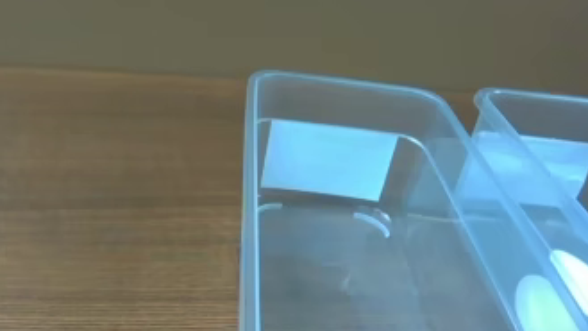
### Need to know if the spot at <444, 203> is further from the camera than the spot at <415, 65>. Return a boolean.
false

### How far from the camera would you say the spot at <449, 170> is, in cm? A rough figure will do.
39 centimeters.

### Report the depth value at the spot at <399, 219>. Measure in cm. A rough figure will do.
Around 44 centimeters.

